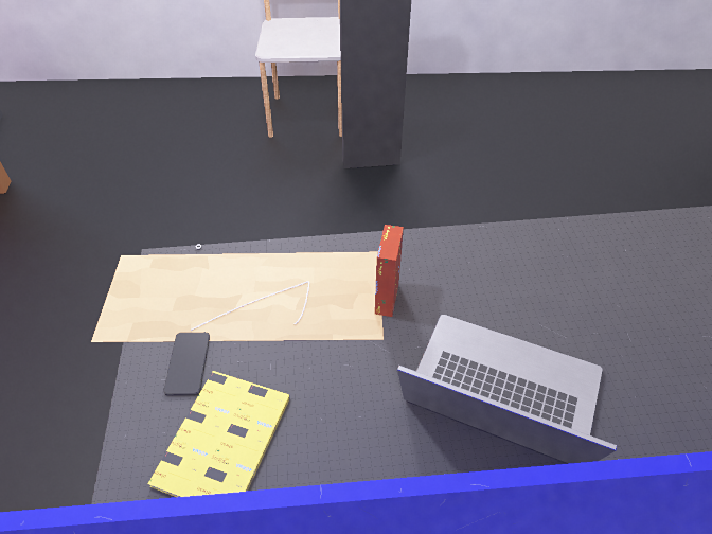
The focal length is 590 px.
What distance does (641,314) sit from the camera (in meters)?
1.28

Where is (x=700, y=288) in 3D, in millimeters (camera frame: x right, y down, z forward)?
(755, 48, 1329)

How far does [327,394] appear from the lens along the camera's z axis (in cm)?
114.4

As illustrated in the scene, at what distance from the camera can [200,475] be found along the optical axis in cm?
101.8

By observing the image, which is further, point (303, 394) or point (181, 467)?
point (303, 394)

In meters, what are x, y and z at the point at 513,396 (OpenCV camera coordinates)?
(0.297, 0.246, 1.129)

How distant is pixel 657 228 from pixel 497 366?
0.60m

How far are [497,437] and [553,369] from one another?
191mm

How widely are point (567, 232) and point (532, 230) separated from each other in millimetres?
82

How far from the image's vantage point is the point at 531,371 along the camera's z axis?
3.835 ft

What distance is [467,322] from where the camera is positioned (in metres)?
1.25

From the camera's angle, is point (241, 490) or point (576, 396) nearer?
point (241, 490)

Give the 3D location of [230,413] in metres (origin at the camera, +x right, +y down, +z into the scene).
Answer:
(-0.237, 0.277, 1.099)

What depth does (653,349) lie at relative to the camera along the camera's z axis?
4.005ft

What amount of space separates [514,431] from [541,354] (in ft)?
0.80

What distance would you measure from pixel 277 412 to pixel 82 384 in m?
1.33

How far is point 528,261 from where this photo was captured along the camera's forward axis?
1385 mm

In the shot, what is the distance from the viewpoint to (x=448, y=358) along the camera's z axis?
3.893 ft

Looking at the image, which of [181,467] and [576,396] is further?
[576,396]

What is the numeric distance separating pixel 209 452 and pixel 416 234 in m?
0.71

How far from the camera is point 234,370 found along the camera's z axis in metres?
1.18
